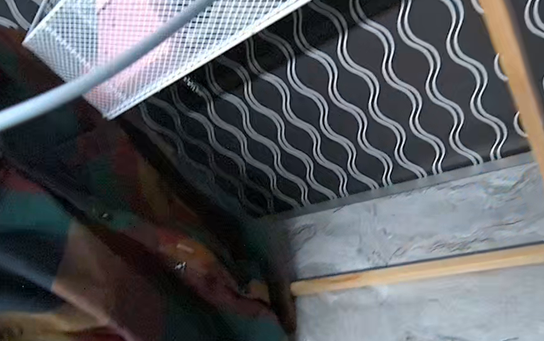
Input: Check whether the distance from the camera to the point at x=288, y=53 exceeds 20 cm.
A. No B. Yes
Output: B. Yes
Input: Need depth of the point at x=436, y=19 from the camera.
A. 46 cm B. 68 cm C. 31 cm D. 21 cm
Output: A. 46 cm
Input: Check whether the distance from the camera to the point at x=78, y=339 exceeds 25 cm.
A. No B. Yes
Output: B. Yes
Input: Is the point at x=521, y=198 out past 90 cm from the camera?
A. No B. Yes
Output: A. No
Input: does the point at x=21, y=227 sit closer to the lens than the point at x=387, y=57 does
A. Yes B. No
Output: A. Yes
